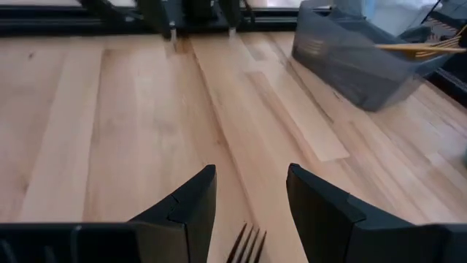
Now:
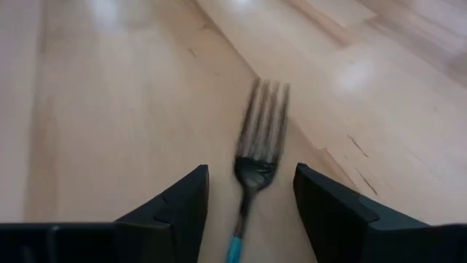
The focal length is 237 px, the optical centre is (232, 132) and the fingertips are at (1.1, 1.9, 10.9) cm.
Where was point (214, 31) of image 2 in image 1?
[224, 148]
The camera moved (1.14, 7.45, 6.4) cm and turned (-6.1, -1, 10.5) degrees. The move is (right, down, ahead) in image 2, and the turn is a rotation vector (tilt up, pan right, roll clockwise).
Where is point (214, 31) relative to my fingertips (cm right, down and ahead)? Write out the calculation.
Same point in image 1: (224, 148)
Lens distortion: small
Corrected for the turn = (224, 148) rotated by (6.1, 1, -10.5) degrees = (229, 124)
Disparity in y = 124 - 31 = 93 px
Pixels from centre = 124 - 132 = -8 px
Depth = (focal length × move down - pixels from centre × move ahead) / disparity = (237 × 7.45 - (-8) × 6.4) / 93 = (1765.65 - (-51.2)) / 93 = 1816.85 / 93 = 19.5 cm
Right of the camera = (x - centre x) × depth / focal length = (214 - 232) × 19.5 / 237 = -1.5 cm
Down from the camera = (y - centre y) × depth / focal length = (31 - 132) × 19.5 / 237 = -8.3 cm
From the fingertips = (right, down, depth) - fingertips = (-1.5, -8.3, 19.5) - (1.1, 1.9, 10.9) = (-2.6, -10.2, 8.6) cm
Between the fingers? no
